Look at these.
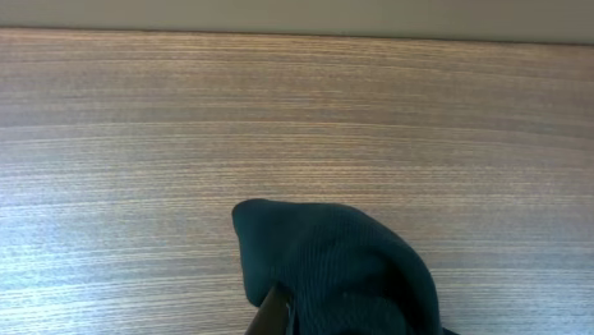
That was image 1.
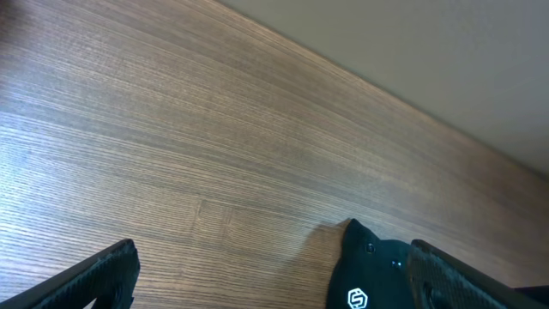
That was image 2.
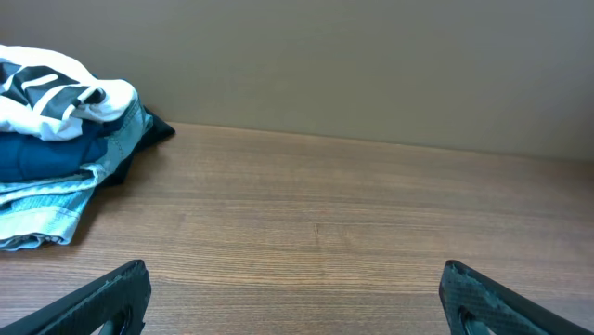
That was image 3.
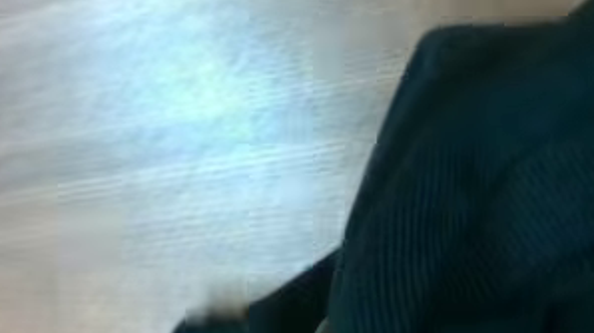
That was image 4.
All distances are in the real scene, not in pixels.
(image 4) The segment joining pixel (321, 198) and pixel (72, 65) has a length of 4 inches.
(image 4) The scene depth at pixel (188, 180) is 10 inches.
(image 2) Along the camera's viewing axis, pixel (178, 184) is 12 inches out.
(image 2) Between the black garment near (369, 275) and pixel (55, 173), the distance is 15 inches.
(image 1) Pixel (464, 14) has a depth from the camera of 15 inches.
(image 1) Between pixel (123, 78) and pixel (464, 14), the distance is 13 inches.
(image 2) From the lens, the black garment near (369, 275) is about 14 inches away.
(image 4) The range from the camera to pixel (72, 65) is 10 inches.
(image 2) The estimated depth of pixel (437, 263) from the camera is 3 inches.
